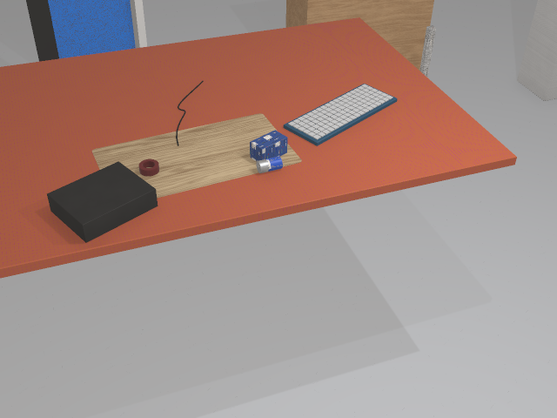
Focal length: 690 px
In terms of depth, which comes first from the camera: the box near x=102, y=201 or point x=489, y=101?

the box near x=102, y=201

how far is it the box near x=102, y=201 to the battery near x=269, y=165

approx. 0.43 m

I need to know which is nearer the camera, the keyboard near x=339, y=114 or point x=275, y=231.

the keyboard near x=339, y=114

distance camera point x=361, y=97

approx. 2.07 m

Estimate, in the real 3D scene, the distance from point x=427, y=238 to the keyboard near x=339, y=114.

approx. 1.21 m

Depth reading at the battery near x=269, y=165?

approx. 1.76 m

